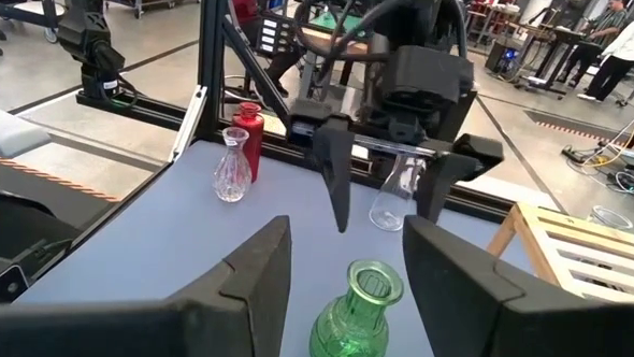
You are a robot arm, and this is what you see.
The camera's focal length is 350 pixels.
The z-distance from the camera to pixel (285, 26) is one thousand nine hundred ninety-seven millimetres.
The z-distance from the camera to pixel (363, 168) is seven hundred one millimetres.
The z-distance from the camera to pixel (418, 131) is two hundred eighty-four millimetres.
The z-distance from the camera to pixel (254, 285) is sixty-four millimetres.
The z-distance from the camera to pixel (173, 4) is five thousand one hundred four millimetres.
